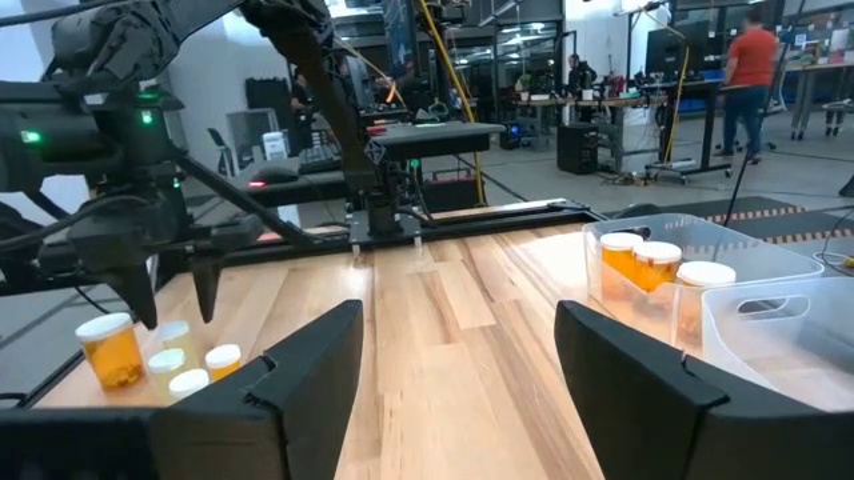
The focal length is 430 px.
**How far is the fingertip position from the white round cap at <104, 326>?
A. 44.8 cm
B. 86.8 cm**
A. 44.8 cm

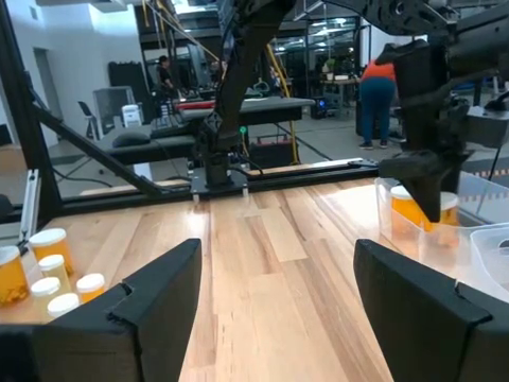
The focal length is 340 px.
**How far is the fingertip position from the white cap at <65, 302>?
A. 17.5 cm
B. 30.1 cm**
B. 30.1 cm

